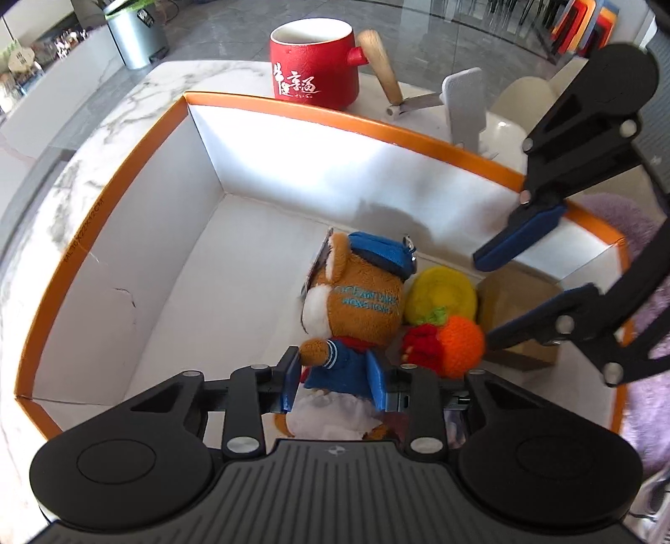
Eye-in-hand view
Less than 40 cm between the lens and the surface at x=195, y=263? Yep
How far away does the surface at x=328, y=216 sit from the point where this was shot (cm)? 22.5 cm
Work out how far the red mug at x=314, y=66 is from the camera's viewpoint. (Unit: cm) 23.0 cm
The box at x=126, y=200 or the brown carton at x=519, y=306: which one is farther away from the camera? The brown carton
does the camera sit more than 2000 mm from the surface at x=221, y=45 Nope
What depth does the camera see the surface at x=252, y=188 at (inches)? 8.8 in
